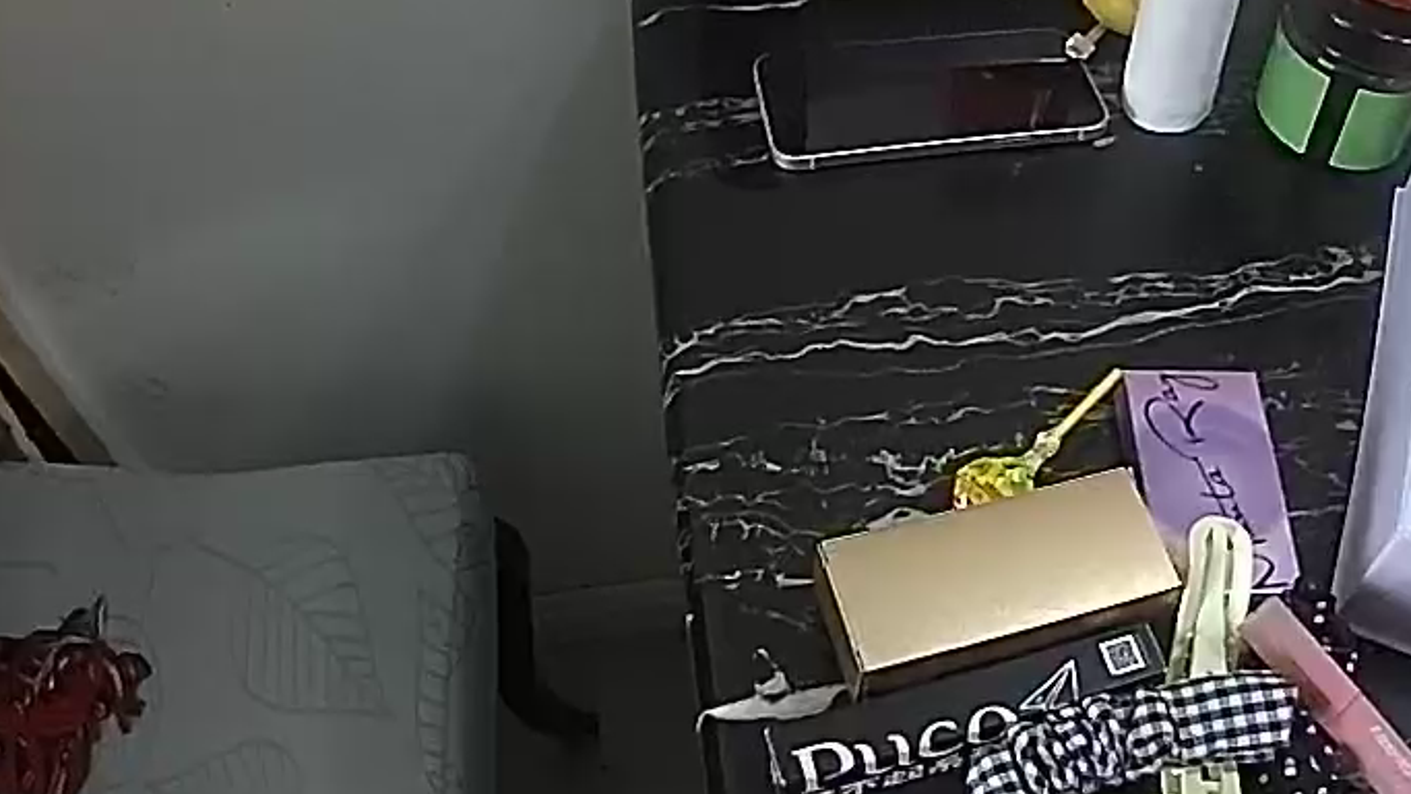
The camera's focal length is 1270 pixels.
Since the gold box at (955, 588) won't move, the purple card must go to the left in the image to meet it.
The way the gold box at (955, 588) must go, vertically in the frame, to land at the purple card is up.
